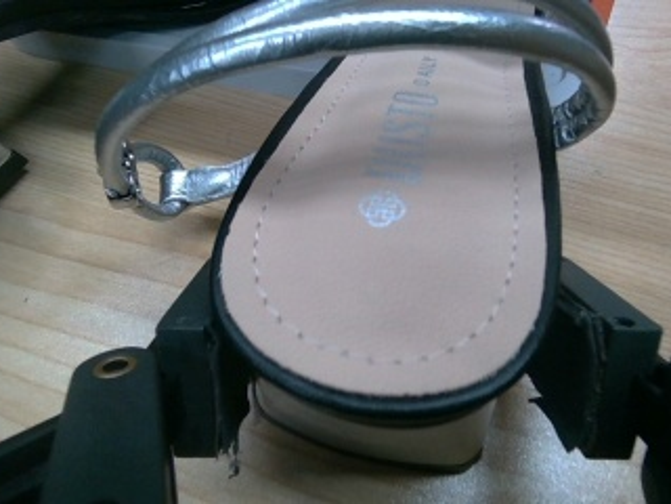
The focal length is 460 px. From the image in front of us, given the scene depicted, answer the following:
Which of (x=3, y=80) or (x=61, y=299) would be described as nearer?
(x=61, y=299)

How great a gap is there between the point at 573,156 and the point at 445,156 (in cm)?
8.8

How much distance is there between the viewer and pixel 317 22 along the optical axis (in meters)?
0.060

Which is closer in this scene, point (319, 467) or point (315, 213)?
point (315, 213)

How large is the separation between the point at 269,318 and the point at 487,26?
0.157 feet

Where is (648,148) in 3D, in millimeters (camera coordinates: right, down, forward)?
(102, -34, 146)

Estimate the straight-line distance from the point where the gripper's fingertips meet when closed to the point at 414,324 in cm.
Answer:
5.1

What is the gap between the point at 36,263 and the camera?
0.134 meters

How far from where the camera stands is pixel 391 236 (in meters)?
0.067

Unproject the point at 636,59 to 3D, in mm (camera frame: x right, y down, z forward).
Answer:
(116, -74, 171)

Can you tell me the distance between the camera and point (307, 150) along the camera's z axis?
7.5 centimetres

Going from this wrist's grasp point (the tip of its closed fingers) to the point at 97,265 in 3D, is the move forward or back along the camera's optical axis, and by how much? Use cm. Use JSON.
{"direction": "forward", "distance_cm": 2.0}

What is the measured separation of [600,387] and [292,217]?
0.050 m

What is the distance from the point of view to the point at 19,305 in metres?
0.126

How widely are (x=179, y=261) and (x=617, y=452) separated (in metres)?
0.112

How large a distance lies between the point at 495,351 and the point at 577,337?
0.020 metres

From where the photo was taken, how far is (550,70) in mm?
153

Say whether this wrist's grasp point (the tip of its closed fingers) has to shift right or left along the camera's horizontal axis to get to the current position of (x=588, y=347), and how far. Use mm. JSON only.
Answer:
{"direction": "right", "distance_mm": 25}

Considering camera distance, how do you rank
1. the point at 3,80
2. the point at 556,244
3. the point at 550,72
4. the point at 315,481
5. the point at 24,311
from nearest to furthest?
1. the point at 556,244
2. the point at 315,481
3. the point at 24,311
4. the point at 550,72
5. the point at 3,80

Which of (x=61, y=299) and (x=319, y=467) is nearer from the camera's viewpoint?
(x=319, y=467)

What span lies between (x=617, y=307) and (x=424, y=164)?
37mm

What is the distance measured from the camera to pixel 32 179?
0.153 m

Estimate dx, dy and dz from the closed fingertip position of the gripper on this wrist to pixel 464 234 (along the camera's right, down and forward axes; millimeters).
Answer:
(9, -9, -43)

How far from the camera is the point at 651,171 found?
0.461 feet

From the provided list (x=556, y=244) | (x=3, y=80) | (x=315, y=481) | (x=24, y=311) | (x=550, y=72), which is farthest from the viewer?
(x=3, y=80)

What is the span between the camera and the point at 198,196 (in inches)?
4.89

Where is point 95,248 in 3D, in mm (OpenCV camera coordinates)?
(-71, -1, 136)
